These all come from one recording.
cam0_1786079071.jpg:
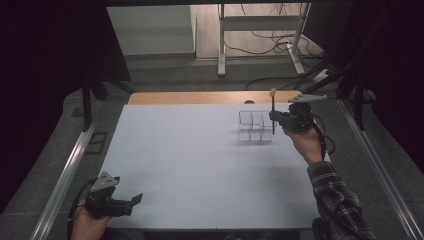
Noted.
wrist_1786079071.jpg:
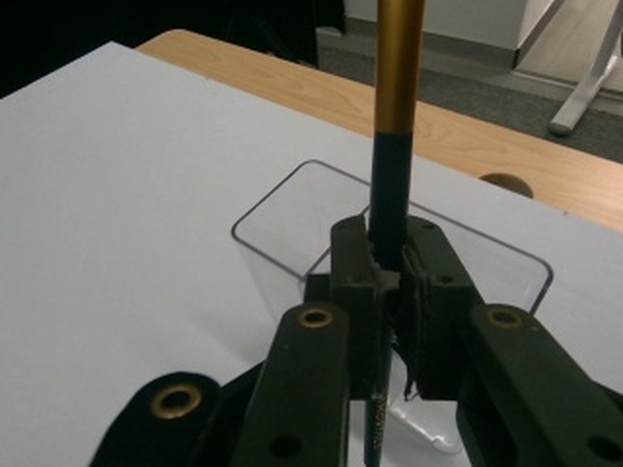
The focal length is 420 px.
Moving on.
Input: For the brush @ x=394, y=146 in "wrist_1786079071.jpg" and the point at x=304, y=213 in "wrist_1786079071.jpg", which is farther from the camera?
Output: The point at x=304, y=213 in "wrist_1786079071.jpg"
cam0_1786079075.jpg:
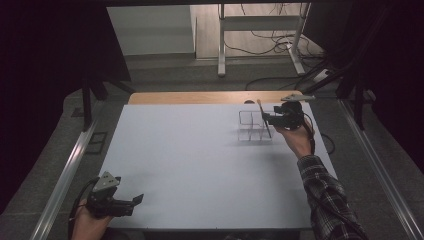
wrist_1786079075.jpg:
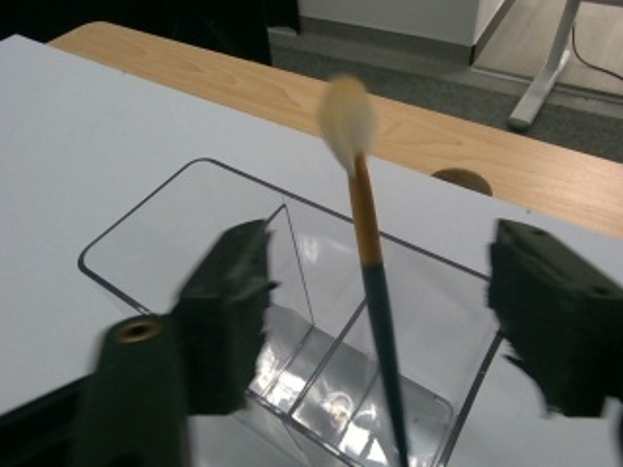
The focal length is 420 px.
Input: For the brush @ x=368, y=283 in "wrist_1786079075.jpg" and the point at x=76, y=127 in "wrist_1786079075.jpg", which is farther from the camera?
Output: The point at x=76, y=127 in "wrist_1786079075.jpg"
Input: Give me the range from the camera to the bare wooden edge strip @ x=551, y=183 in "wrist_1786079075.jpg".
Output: About 0.298 m
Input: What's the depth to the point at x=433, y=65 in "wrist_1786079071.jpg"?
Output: About 1.589 m
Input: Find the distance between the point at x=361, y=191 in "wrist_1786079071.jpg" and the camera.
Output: About 0.208 m
